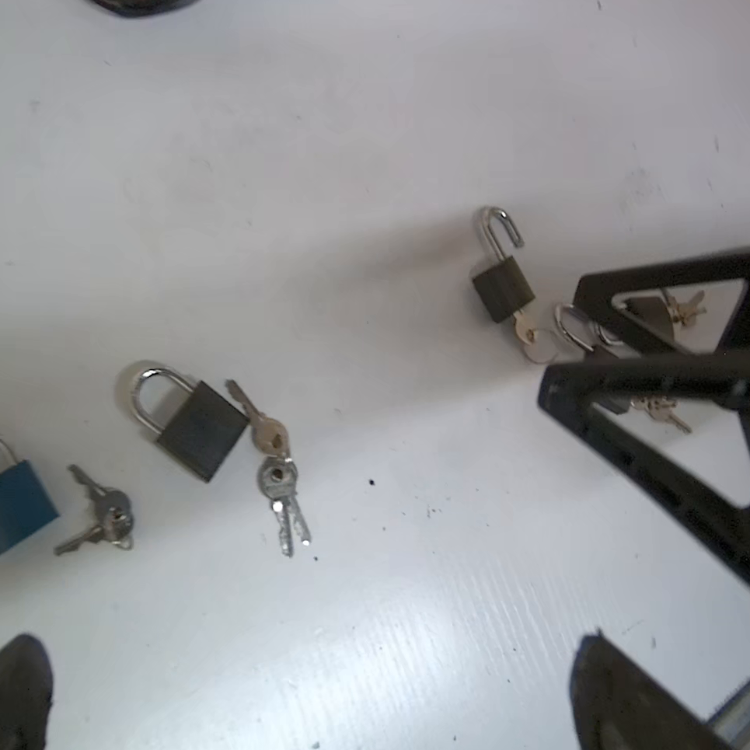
Suppose a caption reads 'the black lock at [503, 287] appears on the right side of the black padlock at [202, 430]'. Is the caption in error?
no
In a right-to-left scan of the image, is the black padlock at [202, 430] met after or before the midpoint?
after
If the wrist camera rolled 180 degrees about its lens axis, on which side of the key at [280, 472] would the black lock appear, left or right?
left
Exchanging the key at [280, 472] with the blue padlock at [11, 508], does the blue padlock at [11, 508] travel toward the image's left or right side?
right
